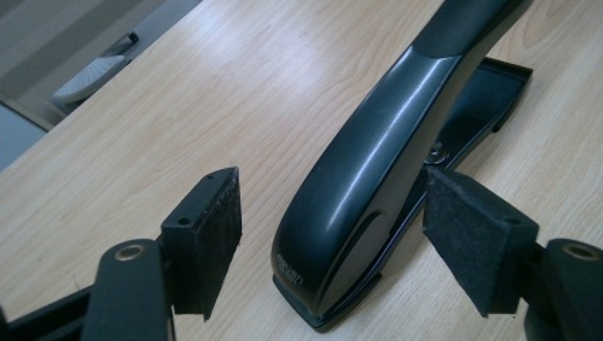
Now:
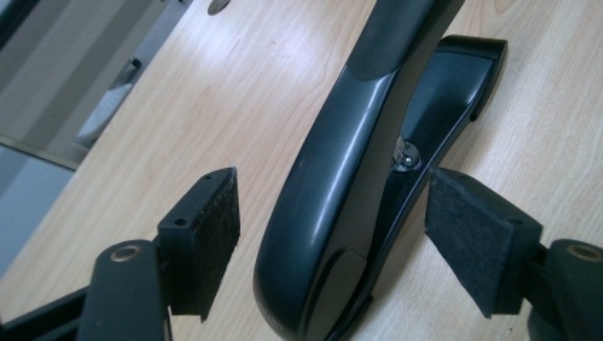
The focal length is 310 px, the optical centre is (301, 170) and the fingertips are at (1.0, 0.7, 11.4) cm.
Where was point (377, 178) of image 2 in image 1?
[420, 154]
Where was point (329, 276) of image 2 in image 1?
[361, 235]
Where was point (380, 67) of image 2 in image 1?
[448, 48]
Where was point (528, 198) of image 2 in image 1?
[539, 204]
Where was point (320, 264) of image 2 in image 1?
[357, 223]
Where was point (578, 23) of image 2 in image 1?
[595, 67]
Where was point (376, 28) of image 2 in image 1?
[448, 15]
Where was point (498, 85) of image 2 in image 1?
[520, 106]
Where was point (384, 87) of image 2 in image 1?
[449, 66]
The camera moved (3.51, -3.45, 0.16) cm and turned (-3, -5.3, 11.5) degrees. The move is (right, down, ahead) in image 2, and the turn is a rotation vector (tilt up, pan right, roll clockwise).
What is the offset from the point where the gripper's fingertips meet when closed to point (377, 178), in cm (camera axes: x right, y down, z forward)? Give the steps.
In image 1: (420, 154)
Lens distortion: small
With the camera's turn undone = (420, 154) rotated by (3, 5.3, -11.5) degrees = (447, 109)
Parallax in x = 447 - 377 = 70 px
Pixels from centre = 447 - 301 = 146 px
Depth = (focal length × move right - pixels from centre × move ahead) / parallax = (310 × 3.51 - 146 × 0.16) / 70 = (1088.1 - 23.36) / 70 = 1064.74 / 70 = 15.2 cm
Right of the camera = (x - centre x) × depth / focal length = (377 - 301) × 15.2 / 310 = 3.7 cm
Down from the camera = (y - centre y) × depth / focal length = (178 - 170) × 15.2 / 310 = 0.4 cm
Offset = (right, down, depth) - fingertips = (3.7, 0.4, 15.2) - (1.0, 0.7, 11.4) = (2.7, -0.3, 3.8) cm
Would closing now pinch that exact spot? no
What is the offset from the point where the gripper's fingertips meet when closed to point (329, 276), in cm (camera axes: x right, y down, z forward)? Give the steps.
In image 1: (361, 235)
Lens distortion: small
With the camera's turn undone = (361, 235) rotated by (3, 5.3, -11.5) degrees = (401, 203)
Parallax in y = 203 - 276 = -73 px
Pixels from centre = 203 - 170 = 33 px
Depth = (focal length × move down - pixels from centre × move ahead) / parallax = (310 × (-3.45) - 33 × 0.16) / (-73) = (-1069.5 - 5.28) / (-73) = -1074.78 / (-73) = 14.7 cm
Right of the camera = (x - centre x) × depth / focal length = (329 - 301) × 14.7 / 310 = 1.3 cm
Down from the camera = (y - centre y) × depth / focal length = (276 - 170) × 14.7 / 310 = 5.0 cm
Offset = (right, down, depth) - fingertips = (1.3, 5.0, 14.7) - (1.0, 0.7, 11.4) = (0.3, 4.3, 3.3) cm
Would closing now pinch that exact spot? no
